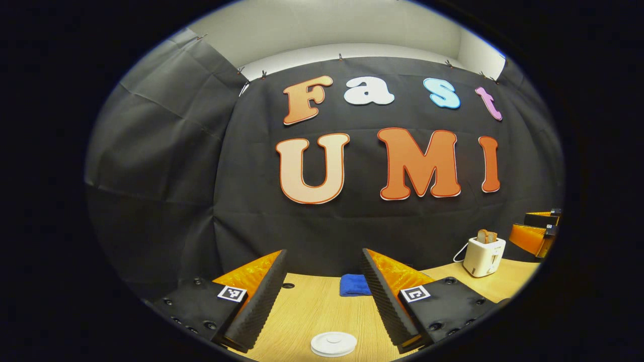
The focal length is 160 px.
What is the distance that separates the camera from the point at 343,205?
0.62 metres

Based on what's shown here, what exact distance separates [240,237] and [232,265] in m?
0.20

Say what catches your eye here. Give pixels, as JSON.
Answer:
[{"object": "teacup lid", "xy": [333, 344]}]

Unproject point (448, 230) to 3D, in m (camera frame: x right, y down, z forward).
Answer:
(0.508, 0.209, 0.480)

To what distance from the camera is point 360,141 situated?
63.0cm

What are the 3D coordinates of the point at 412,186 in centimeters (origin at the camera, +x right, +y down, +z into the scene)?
(33.8, 0.7, 54.0)

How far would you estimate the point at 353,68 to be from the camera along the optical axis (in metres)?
0.70

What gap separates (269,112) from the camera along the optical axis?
71.8 cm

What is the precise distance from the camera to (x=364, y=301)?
378 millimetres

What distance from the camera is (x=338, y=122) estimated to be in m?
0.66

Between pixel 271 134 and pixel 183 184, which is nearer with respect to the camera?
pixel 183 184

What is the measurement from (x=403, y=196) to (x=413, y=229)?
153 mm

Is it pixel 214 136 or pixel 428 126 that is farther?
pixel 214 136

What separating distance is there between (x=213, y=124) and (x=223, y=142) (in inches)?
5.10

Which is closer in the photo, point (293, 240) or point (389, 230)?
point (389, 230)

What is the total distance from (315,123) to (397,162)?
404 millimetres

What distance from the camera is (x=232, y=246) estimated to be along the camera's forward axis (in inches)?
25.51

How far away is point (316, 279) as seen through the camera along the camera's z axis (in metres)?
0.59
